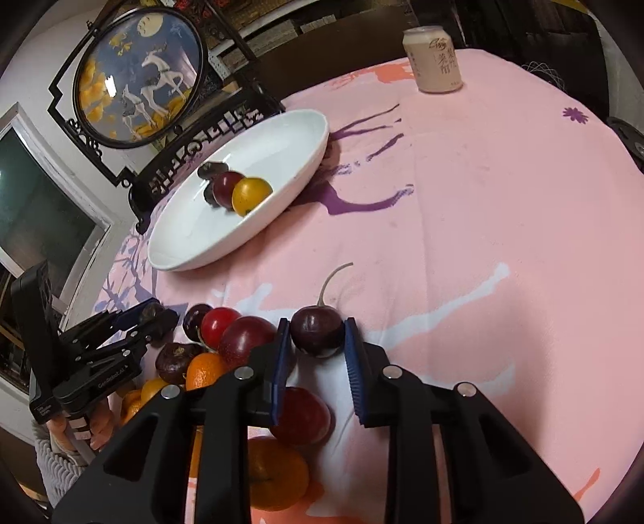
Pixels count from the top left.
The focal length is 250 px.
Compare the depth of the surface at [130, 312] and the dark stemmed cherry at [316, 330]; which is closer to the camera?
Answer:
dark stemmed cherry at [316, 330]
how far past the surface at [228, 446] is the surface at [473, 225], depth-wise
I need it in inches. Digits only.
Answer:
3
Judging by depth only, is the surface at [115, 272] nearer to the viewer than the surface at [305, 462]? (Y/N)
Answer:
N
